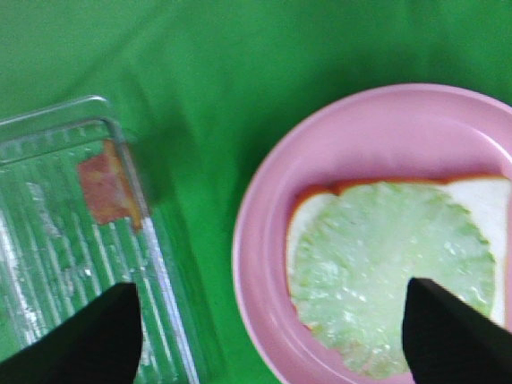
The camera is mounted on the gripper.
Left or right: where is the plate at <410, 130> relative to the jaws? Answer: right
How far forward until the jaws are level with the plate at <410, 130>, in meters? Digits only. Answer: 0.158
